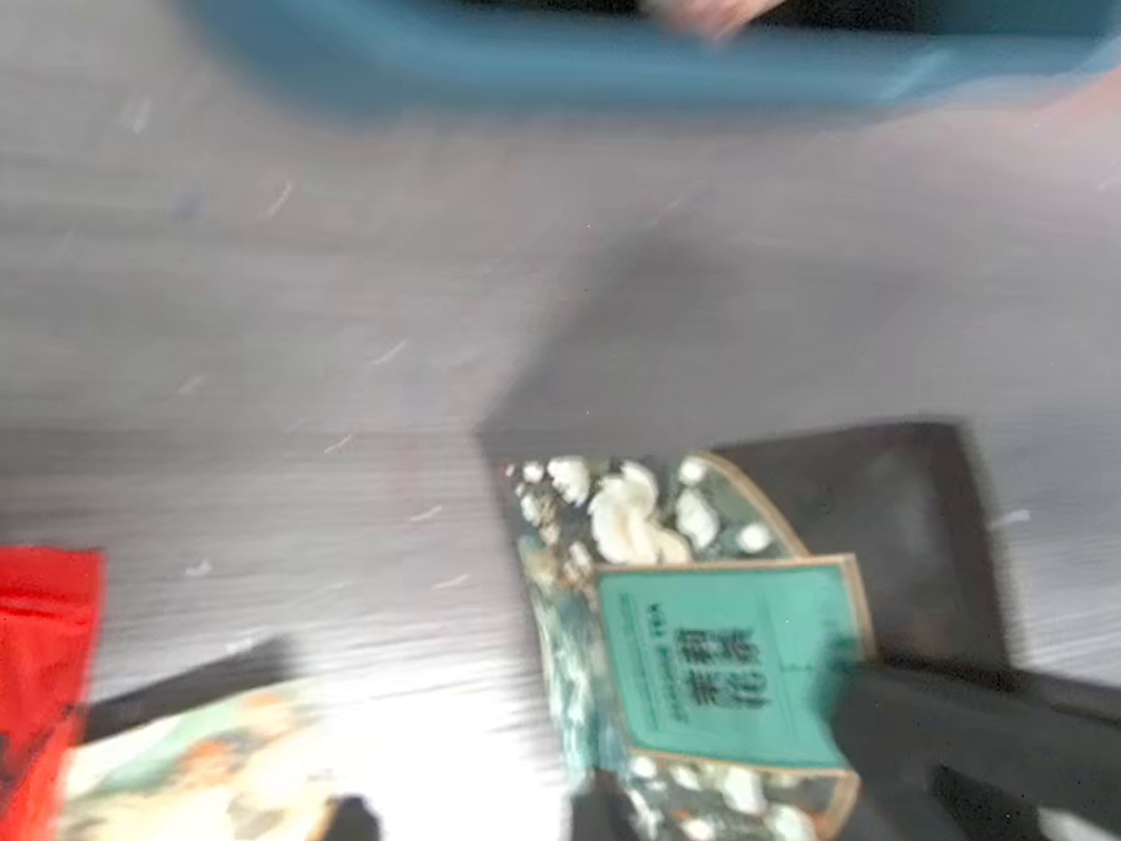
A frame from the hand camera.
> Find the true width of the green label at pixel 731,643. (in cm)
About 4.4 cm, judging by the image.
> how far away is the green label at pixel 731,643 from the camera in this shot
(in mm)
Close to 140 mm.
